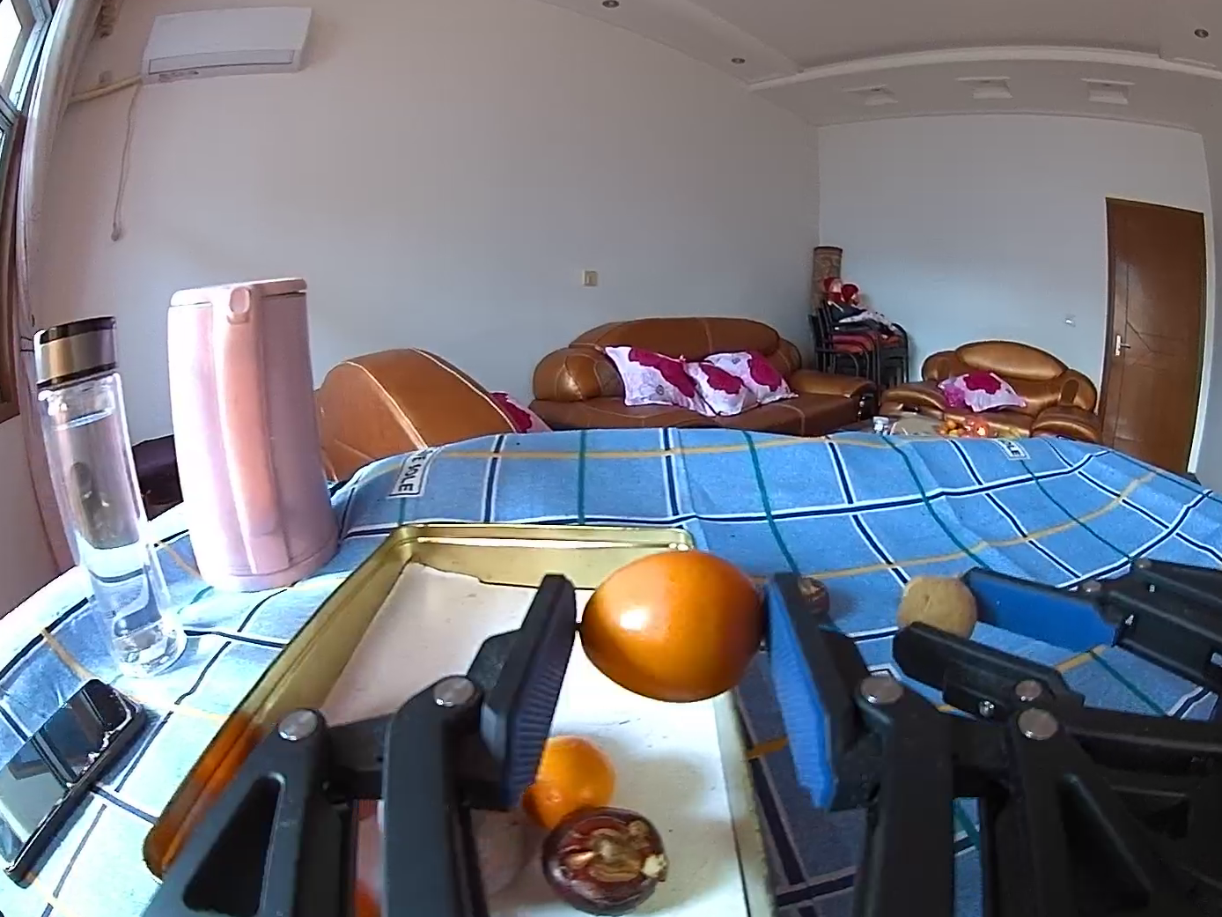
[request] how wide would u say the smooth orange fruit at x=671, y=626 is
Tell me briefly.
[reply] My estimate is 0.035 metres.
[request] Calculate the distance from the dark fruit at x=602, y=857 to the smooth orange fruit at x=671, y=626. Tell me briefly.
[reply] Roughly 0.096 metres.
[request] Seen from the camera, which is farther off, the smooth orange fruit at x=671, y=626 or the dark fruit at x=602, y=857? Tell me briefly.
[reply] The dark fruit is more distant.
